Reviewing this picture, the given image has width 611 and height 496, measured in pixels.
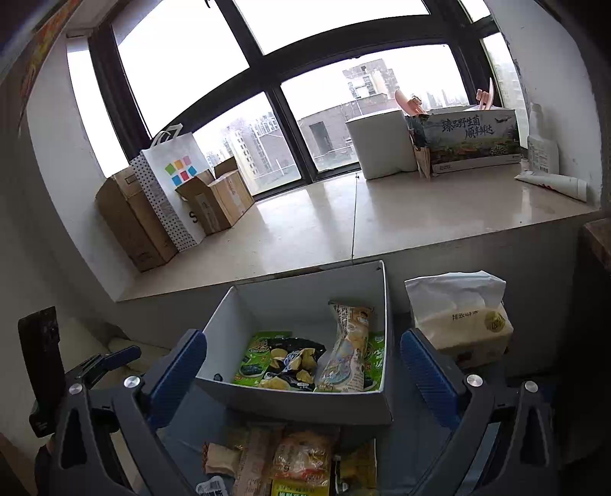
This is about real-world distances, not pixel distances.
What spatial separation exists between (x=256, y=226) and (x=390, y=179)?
15.94 inches

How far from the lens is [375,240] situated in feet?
1.225

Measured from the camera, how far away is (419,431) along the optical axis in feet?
0.699

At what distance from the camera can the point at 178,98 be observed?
0.752m

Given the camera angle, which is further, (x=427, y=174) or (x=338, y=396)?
(x=427, y=174)

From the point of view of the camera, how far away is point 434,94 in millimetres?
564

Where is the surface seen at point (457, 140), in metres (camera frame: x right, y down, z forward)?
(0.388, -0.306, 0.425)

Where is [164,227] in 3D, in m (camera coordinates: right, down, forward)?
(-0.500, -0.134, 0.754)

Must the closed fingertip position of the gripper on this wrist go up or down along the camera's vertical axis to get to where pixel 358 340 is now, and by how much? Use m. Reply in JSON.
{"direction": "down", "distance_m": 0.070}

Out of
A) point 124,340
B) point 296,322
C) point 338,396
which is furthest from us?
point 124,340

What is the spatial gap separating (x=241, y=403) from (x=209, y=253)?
0.451 metres

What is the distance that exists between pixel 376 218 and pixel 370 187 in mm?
185

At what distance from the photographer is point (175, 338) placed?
0.697 m

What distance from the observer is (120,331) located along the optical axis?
0.920 meters

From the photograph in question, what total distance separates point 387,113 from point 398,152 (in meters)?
0.114

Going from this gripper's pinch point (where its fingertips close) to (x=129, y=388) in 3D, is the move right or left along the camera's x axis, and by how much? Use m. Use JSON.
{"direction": "left", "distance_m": 0.062}

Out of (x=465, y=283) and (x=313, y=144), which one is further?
(x=313, y=144)

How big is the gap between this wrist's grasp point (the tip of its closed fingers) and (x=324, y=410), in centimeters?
17.2

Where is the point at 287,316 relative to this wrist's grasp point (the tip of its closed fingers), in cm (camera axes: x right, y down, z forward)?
(-2.7, 6.4, 32.0)

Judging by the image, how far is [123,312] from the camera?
28.97 inches

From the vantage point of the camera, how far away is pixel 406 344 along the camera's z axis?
0.339ft

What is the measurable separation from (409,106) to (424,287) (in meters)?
0.615

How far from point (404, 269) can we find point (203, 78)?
1025 millimetres

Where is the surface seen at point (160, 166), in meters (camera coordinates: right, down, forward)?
(-0.483, -0.337, 0.654)

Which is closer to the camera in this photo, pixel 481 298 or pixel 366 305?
pixel 481 298

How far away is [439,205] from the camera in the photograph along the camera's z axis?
0.382 meters

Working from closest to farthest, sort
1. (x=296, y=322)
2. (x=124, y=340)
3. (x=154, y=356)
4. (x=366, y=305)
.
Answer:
(x=366, y=305)
(x=296, y=322)
(x=154, y=356)
(x=124, y=340)
